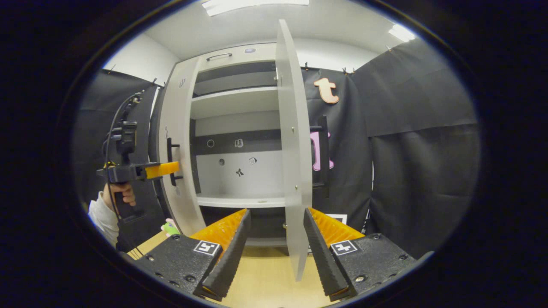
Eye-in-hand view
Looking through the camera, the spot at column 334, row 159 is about 94 centimeters away.
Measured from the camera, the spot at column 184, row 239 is 6 centimeters away.
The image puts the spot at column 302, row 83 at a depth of 16 centimeters.
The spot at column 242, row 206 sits 44 centimeters from the camera.
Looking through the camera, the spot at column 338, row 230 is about 9 centimeters away.
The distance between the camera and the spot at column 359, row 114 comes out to 90 centimeters.
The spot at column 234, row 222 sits 12 centimeters from the camera.
